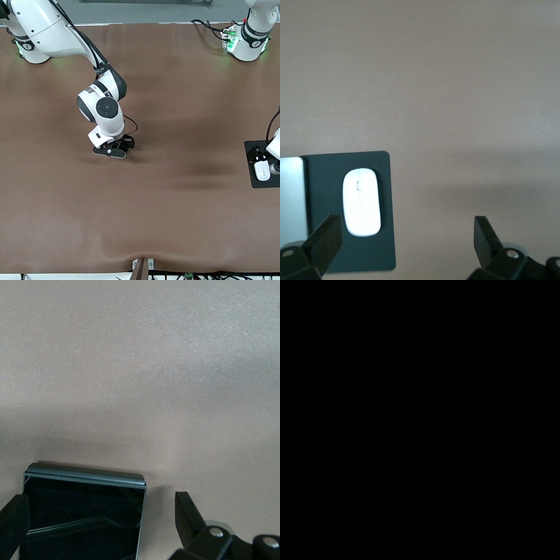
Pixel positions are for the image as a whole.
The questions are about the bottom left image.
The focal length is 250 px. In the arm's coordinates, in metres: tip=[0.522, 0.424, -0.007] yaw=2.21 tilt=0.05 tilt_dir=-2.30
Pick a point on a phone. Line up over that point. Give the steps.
Phone: at (84, 512)
Spot straight below the gripper: (102, 497)
Gap right in the image ~ -0.009 m
Gap up in the image ~ -0.001 m
Image right, in the arm's axes = (cos(yaw), sin(yaw)) = (cos(2.21), sin(2.21)) = (-0.597, 0.803)
Image up, in the arm's axes = (-sin(yaw), cos(yaw)) = (-0.803, -0.597)
Move = gap right * image right + gap up * image up = -0.009 * (-0.597, 0.803) + (-0.001) * (-0.803, -0.597) = (0.006, -0.007) m
Target = tip + move = (0.522, 0.424) + (0.006, -0.007) = (0.528, 0.417) m
Length of the move = sqrt(0.006**2 + (-0.007)**2) = 0.009 m
Already lined up (within 0.02 m)? 0.009 < 0.02, so yes
